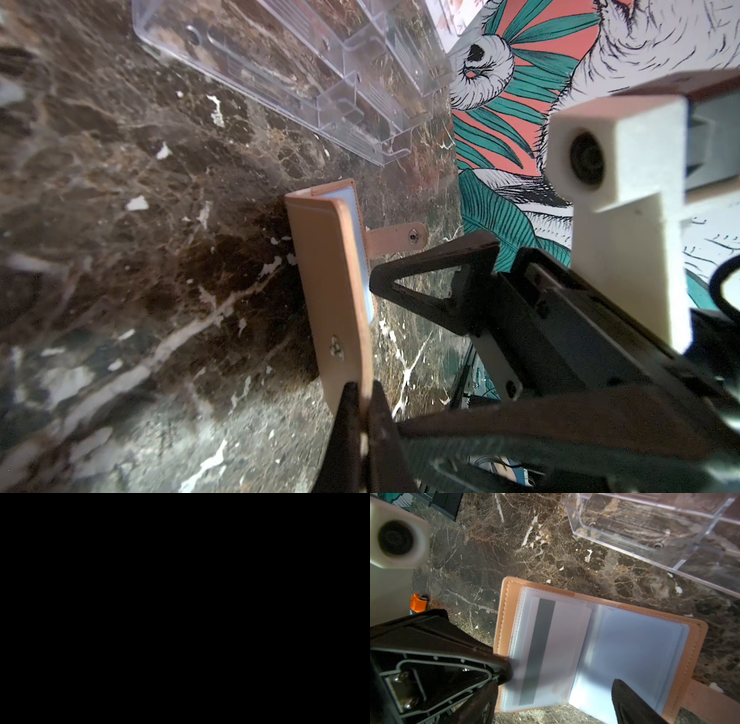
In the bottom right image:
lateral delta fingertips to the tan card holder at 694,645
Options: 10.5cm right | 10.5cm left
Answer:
10.5cm right
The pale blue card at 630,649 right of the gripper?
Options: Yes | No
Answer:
Yes
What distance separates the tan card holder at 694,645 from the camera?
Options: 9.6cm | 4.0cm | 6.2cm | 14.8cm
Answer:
9.6cm
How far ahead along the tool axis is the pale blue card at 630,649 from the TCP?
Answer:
2.1cm
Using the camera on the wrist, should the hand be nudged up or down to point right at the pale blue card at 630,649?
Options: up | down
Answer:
up
